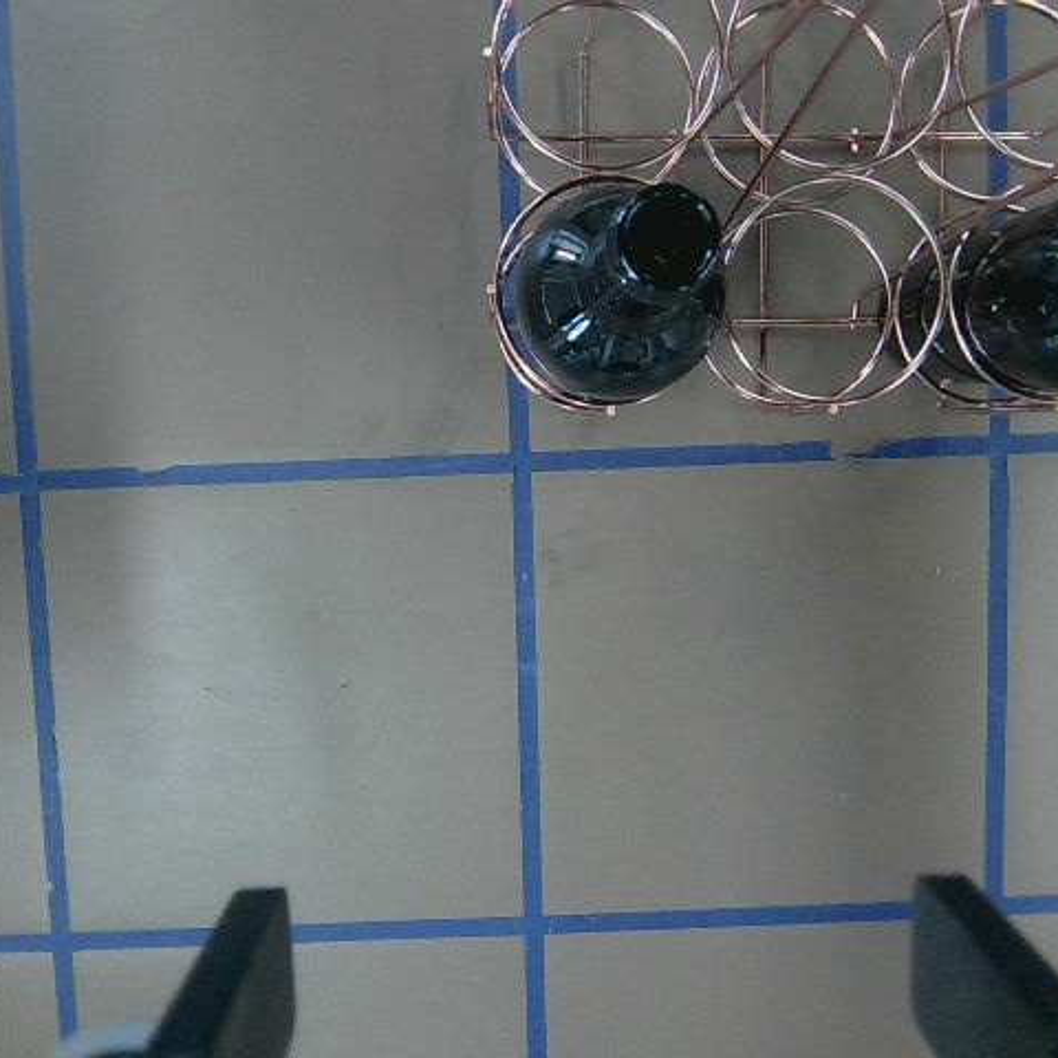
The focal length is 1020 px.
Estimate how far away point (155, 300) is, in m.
0.50
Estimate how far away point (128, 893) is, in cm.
52.4
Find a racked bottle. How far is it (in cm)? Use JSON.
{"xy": [618, 276], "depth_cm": 25.1}
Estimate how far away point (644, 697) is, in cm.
51.6
